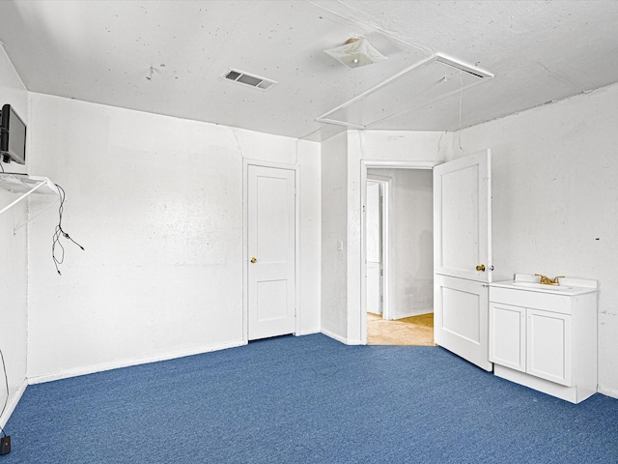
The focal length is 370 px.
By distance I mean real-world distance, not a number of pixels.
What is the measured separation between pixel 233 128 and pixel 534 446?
12.8 ft

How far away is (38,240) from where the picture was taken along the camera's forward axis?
3.23 m

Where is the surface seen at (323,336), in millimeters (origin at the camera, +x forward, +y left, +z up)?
(4641, -175, -1308)

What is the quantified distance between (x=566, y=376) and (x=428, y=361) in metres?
1.19

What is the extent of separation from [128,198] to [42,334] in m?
1.40

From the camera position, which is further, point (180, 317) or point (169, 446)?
point (180, 317)

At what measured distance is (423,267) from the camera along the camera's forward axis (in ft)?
19.5

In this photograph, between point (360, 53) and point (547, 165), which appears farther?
point (547, 165)

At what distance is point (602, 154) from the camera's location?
10.1ft

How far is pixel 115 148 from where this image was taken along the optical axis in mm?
3588

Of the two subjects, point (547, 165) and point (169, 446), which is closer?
point (169, 446)

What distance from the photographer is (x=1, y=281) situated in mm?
2500

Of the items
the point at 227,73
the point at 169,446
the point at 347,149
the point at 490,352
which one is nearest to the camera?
the point at 169,446

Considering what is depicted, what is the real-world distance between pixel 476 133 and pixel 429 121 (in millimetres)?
575

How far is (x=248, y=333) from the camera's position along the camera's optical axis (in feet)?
14.3

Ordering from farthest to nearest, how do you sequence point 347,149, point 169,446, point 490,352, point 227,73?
point 347,149 > point 490,352 > point 227,73 > point 169,446

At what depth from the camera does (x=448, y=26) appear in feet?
7.39

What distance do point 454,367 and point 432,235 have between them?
290cm

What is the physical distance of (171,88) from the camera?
10.4 ft

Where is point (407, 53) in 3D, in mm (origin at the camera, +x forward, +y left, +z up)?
(2578, -687, 1236)

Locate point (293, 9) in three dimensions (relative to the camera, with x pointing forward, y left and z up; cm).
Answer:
(208, 9, 125)

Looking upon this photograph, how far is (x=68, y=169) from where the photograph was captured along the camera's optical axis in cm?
337

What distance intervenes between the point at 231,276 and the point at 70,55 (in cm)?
252
